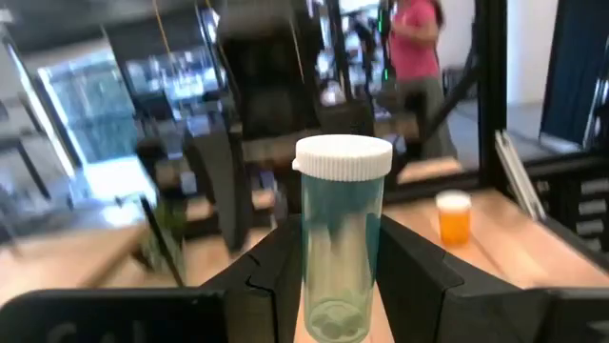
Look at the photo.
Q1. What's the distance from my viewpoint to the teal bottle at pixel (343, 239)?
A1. About 0.084 meters

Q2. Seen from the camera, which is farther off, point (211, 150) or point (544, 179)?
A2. Point (544, 179)

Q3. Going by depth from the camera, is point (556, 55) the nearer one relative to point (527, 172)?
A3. No

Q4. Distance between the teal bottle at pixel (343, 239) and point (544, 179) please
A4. About 0.631 meters

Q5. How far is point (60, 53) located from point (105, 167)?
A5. About 1.520 meters

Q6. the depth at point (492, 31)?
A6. About 0.476 meters

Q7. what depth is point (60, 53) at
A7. About 3.889 meters

